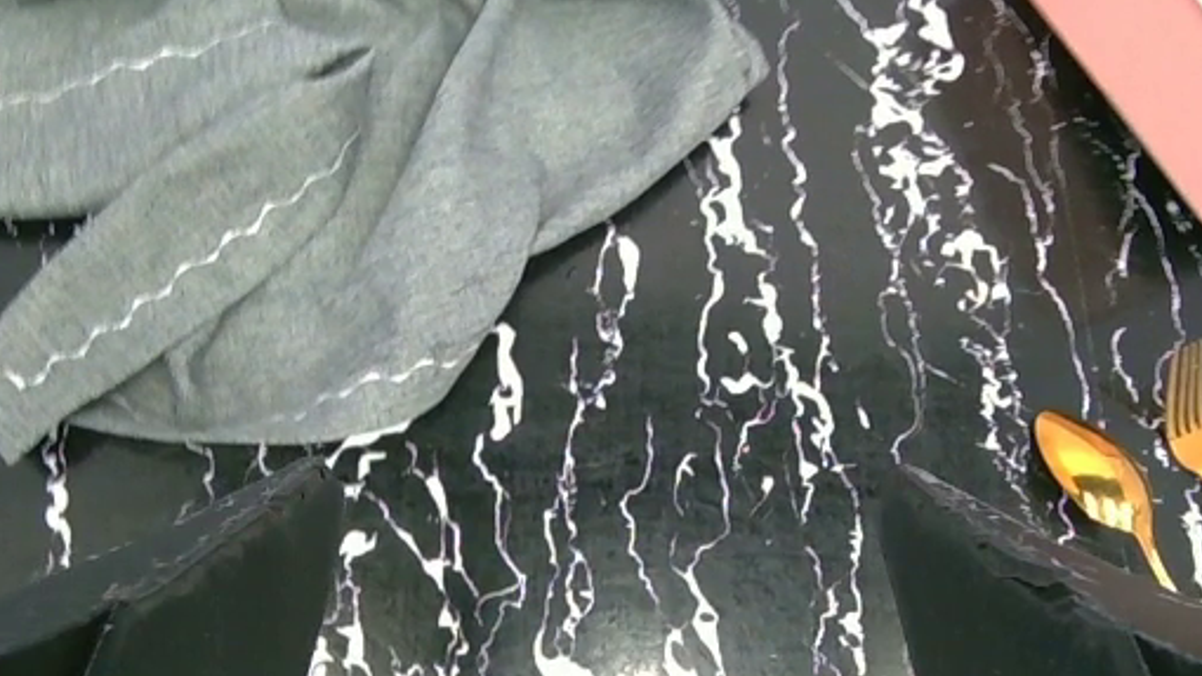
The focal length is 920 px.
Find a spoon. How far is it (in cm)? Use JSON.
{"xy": [1092, 469], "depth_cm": 43.8}
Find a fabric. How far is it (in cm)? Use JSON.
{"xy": [324, 85], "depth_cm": 38.0}
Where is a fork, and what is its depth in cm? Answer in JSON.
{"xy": [1193, 441], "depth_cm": 46.7}
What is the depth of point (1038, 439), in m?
0.448
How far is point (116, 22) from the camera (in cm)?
41.9
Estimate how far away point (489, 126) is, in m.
0.420
